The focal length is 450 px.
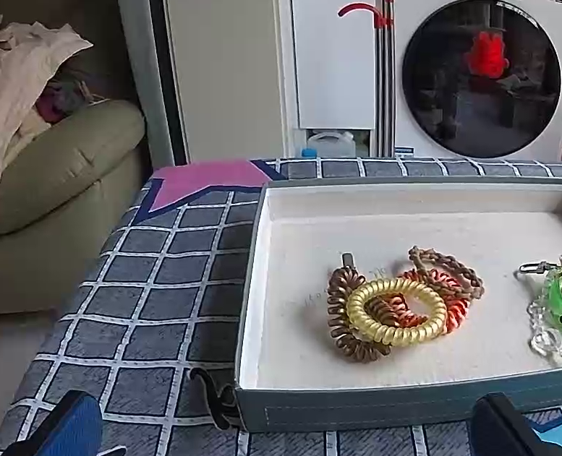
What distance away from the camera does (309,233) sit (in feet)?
1.168

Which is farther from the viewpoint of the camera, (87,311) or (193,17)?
(193,17)

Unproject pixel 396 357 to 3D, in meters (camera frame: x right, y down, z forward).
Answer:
(0.064, 0.072, 0.236)

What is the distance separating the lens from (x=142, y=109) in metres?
1.106

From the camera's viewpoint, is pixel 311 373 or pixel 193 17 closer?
pixel 311 373

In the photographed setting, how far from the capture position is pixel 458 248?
1.052 ft

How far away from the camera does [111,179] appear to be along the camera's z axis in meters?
0.939

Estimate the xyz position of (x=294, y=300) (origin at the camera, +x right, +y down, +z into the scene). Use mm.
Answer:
(9, 47, 288)

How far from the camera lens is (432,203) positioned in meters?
0.366

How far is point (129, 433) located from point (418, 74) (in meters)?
1.222

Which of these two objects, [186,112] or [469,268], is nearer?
[469,268]

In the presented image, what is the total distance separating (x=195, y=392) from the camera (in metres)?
0.232

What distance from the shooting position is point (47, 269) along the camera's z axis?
0.905m

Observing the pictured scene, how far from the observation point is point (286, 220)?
14.76 inches

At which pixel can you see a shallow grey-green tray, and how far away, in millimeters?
(431, 408), 189 millimeters

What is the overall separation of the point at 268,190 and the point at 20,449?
307 millimetres

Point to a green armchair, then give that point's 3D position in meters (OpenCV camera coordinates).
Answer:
(21,191), at (-0.535, -0.085, 0.812)

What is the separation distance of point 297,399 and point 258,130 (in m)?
0.947

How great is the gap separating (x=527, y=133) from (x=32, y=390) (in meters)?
1.405

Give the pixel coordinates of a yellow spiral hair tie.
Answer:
(396,311)
